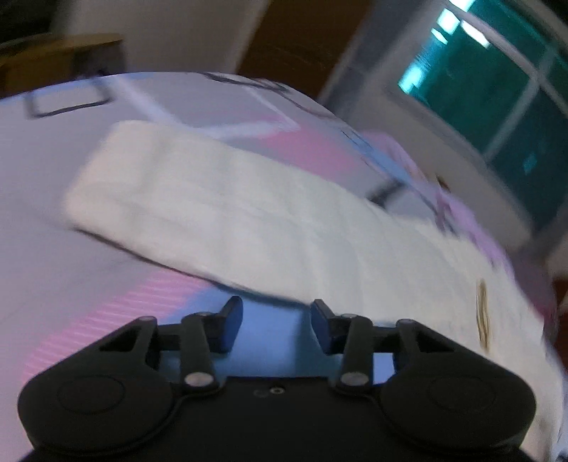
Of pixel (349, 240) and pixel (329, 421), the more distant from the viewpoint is pixel (349, 240).
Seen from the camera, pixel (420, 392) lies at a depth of 5 cm.
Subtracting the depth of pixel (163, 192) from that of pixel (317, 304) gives -4 cm.
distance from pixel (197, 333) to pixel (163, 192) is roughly 13 cm
